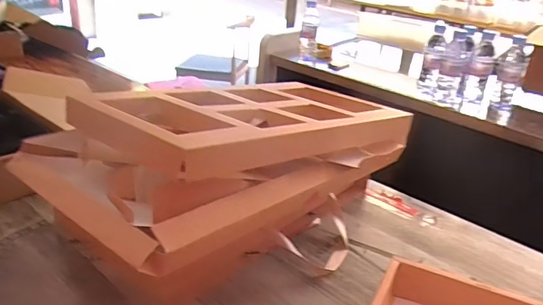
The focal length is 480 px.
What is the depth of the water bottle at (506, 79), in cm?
121.2
